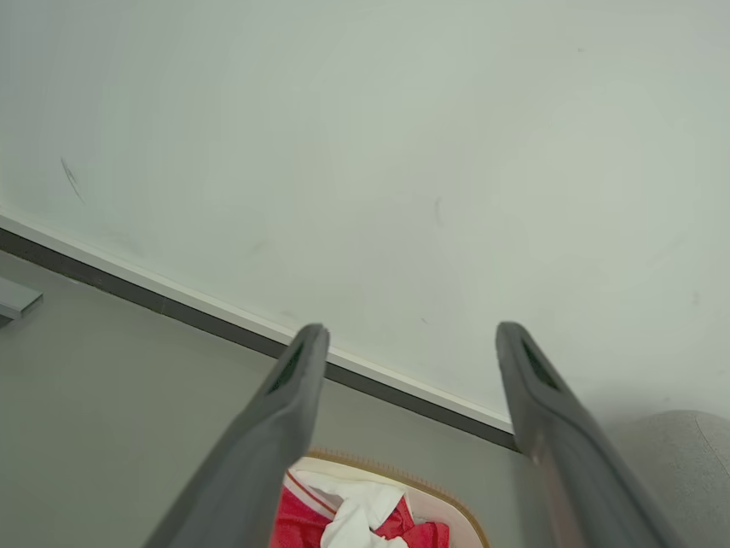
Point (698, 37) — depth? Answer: 0.440 meters from the camera.
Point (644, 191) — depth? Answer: 0.529 meters from the camera.
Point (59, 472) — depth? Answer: 0.479 meters from the camera.
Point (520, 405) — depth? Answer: 0.083 meters from the camera.
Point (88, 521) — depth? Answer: 0.450 meters from the camera.
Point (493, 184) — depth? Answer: 0.552 meters from the camera.
